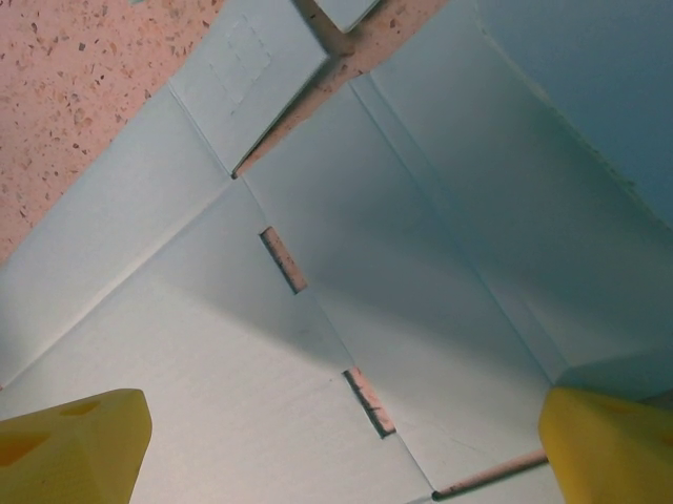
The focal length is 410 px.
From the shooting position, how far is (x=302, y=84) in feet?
0.361

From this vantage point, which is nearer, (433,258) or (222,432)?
(433,258)

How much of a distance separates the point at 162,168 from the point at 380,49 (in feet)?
0.250

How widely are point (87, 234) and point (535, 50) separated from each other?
14.9 cm

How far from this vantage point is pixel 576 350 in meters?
0.091

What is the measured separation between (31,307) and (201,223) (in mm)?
92

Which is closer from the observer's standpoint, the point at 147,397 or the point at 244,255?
the point at 244,255

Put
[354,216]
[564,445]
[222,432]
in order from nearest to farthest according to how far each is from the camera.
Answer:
[564,445] → [354,216] → [222,432]

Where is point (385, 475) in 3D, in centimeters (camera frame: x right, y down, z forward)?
(1.3, 5.9, 11.1)

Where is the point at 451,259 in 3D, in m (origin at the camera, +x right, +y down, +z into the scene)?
(0.027, 0.001, 0.100)

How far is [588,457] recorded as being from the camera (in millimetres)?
77

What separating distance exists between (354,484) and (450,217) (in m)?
0.078

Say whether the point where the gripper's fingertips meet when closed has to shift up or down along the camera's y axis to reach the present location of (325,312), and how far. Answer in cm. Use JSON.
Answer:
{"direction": "up", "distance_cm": 1.9}

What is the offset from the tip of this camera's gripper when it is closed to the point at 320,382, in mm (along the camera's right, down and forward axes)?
(-6, 1, 23)

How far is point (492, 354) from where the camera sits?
98 mm

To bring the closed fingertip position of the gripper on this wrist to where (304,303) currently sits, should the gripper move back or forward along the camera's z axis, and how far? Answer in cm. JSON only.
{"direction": "forward", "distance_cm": 2.3}

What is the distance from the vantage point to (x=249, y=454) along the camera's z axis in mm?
127

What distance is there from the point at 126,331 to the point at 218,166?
68 mm

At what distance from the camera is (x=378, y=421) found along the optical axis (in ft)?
0.362

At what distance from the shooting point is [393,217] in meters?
0.104

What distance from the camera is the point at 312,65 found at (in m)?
0.108

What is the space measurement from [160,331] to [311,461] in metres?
0.065

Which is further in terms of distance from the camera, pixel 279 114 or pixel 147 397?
pixel 147 397

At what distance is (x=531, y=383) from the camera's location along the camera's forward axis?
0.312ft

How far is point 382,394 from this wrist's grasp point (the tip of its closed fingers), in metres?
0.019

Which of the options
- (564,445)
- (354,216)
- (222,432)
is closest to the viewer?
(564,445)

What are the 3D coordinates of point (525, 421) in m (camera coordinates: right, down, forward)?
(0.044, 0.039, 0.096)
